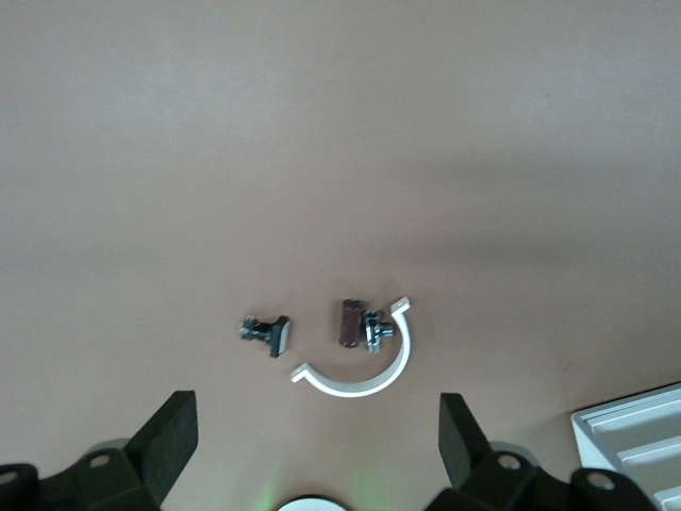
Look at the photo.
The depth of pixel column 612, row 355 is 60.0 centimetres.
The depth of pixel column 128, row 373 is 60.4 centimetres.
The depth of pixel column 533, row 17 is 46.2 centimetres.
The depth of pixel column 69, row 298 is 56.7 centimetres.
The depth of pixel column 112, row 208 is 52.8 centimetres.
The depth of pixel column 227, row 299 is 56.9 centimetres.
